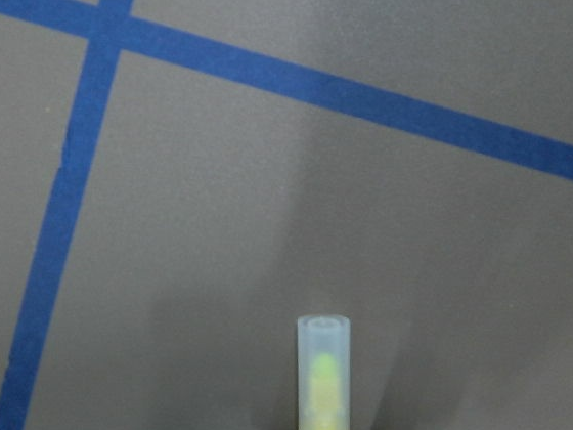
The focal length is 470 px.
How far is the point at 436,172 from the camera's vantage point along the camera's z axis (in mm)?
144

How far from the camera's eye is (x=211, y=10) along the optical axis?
0.141 m

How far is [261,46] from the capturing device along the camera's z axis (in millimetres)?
142

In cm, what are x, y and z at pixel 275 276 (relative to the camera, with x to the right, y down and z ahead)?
(-0.3, 1.9, 14.8)

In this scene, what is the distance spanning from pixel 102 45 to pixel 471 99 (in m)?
0.113

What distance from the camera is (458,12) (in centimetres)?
14.0

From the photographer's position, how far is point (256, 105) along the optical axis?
5.64 inches

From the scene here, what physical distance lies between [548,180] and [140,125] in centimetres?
12.6

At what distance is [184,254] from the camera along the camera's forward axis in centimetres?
14.8

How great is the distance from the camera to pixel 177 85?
14.3 centimetres

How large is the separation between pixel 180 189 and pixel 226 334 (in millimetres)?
48

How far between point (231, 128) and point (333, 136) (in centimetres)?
3.1

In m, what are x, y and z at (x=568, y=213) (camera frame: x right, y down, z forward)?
(0.087, 0.000, 0.145)

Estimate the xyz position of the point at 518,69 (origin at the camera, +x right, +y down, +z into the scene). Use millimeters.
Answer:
(70, -44, 141)

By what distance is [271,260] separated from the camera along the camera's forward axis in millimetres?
148

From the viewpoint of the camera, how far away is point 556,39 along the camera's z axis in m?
0.140

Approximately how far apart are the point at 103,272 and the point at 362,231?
8.2 cm

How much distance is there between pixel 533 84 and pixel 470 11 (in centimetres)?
2.9
